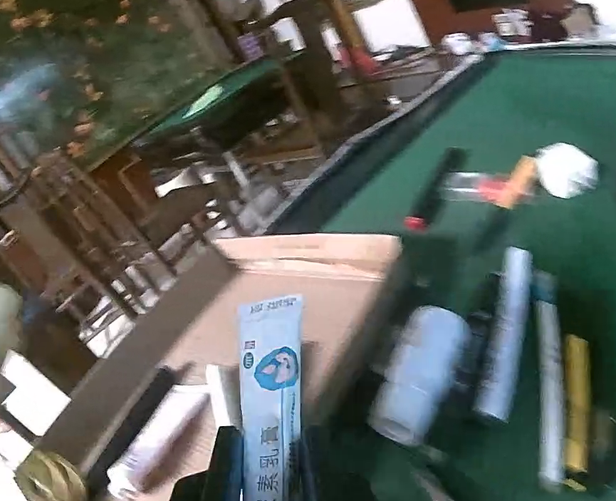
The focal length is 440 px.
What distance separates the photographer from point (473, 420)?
0.714ft

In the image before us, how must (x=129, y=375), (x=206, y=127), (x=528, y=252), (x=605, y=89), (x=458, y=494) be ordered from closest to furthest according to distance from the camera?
(x=458, y=494), (x=528, y=252), (x=129, y=375), (x=605, y=89), (x=206, y=127)

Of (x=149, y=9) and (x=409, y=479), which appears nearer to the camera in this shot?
(x=409, y=479)

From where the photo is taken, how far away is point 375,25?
9.433 ft

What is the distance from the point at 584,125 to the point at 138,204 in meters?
2.939

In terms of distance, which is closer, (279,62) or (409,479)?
(409,479)

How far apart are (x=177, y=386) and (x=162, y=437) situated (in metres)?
0.060

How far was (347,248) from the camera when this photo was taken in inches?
14.18

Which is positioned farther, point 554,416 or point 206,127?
point 206,127

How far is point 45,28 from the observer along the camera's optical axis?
245.3cm

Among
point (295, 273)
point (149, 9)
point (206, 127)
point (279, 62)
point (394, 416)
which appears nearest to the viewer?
point (394, 416)

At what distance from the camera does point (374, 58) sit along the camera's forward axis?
2.922m

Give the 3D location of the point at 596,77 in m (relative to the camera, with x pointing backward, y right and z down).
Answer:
(-0.514, 0.428, -0.276)

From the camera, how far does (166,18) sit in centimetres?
304.0

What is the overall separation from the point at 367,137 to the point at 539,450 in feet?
1.587

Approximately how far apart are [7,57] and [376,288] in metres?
3.249

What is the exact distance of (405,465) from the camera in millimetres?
215

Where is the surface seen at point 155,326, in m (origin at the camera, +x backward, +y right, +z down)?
(-0.379, -0.139, 0.067)

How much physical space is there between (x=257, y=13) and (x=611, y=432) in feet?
12.701

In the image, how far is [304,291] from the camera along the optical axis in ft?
1.233

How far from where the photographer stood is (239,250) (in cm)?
42.6

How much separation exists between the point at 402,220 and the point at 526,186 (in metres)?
0.126

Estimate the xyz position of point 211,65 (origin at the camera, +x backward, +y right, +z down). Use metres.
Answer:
(-3.370, -0.762, -1.569)
